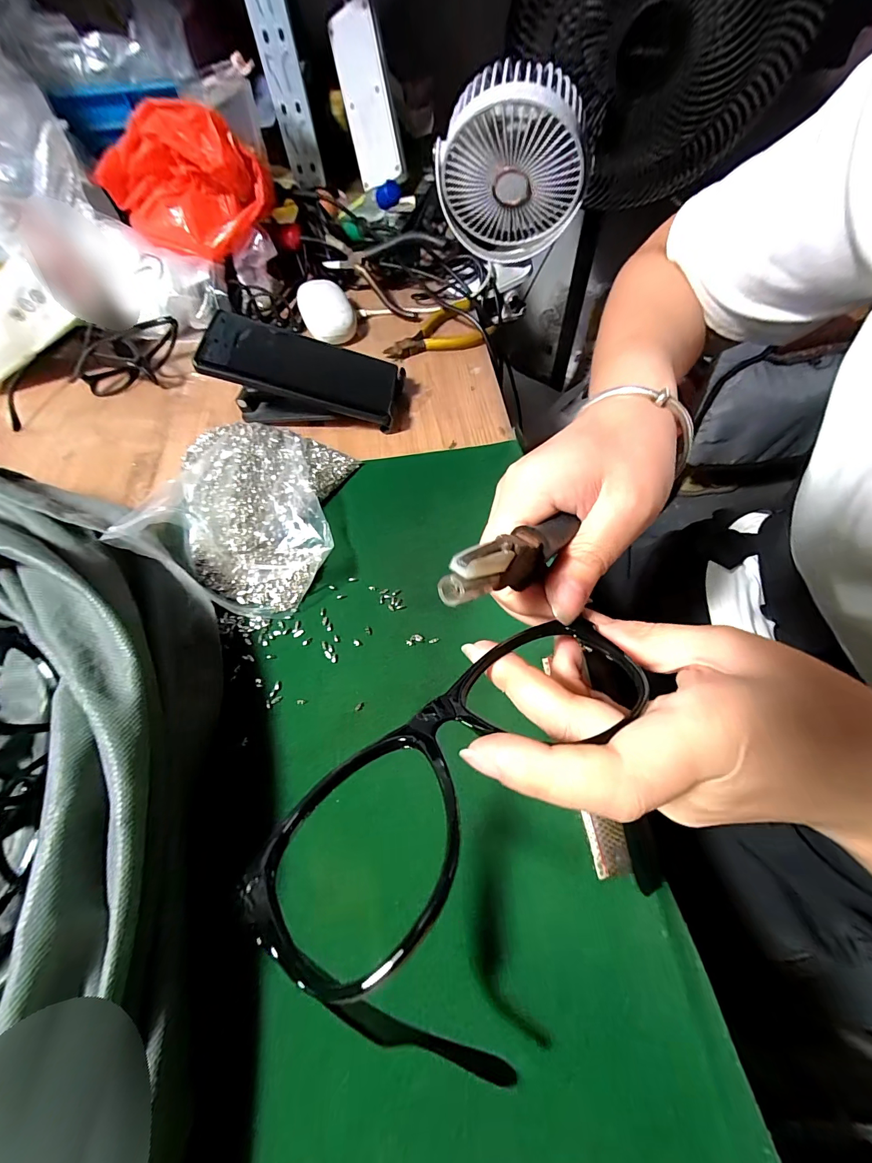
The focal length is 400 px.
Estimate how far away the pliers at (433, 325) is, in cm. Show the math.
Opposite edges: (386, 357), (472, 324)
True span across the line of sight ≈ 10.0 cm
Apparent span = √((472 - 386)² + (357 - 324)²) = 92 px
Depth = focal length · true span / apparent span = 400 · 10.0 / 92 = 43.5 cm
